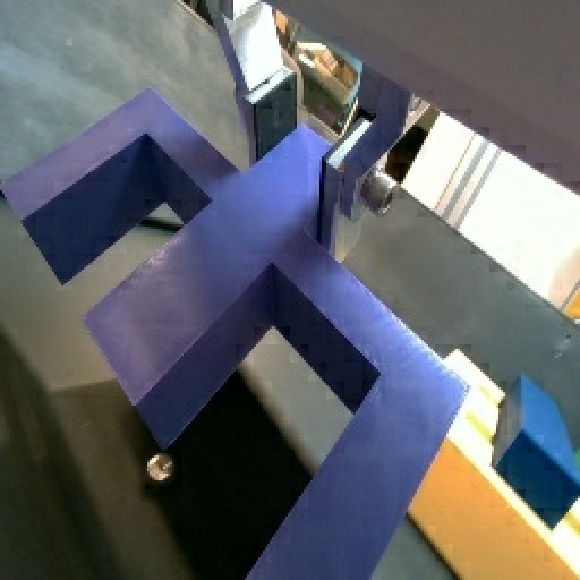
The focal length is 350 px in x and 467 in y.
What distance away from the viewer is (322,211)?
17.3 cm

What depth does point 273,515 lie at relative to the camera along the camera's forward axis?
14.6 cm

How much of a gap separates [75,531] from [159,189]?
14.8 centimetres

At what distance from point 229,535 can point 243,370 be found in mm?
53

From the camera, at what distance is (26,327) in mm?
176

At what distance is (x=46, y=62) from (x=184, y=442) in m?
0.247

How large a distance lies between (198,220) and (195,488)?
0.299 ft

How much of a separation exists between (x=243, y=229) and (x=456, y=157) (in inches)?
20.98

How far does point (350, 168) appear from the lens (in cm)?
15.3

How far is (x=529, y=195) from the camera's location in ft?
1.826

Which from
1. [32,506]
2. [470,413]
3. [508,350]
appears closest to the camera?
[32,506]

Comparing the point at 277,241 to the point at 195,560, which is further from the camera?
the point at 277,241

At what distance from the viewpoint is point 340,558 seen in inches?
4.14

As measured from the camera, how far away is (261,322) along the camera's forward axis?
0.562 feet

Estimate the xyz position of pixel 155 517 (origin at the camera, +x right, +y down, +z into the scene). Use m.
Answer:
(-0.050, 0.067, 0.137)

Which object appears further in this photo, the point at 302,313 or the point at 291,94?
the point at 291,94

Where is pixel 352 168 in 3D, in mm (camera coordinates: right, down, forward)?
(30, -39, 152)

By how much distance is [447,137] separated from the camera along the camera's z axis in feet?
1.950

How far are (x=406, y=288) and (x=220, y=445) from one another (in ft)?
1.424

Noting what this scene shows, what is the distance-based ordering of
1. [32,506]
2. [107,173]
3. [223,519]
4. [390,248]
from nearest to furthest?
[32,506]
[223,519]
[107,173]
[390,248]

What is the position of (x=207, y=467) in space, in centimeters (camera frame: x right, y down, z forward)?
(-3.6, 6.3, 16.4)

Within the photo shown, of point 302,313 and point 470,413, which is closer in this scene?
point 302,313

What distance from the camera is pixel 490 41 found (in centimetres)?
8.1
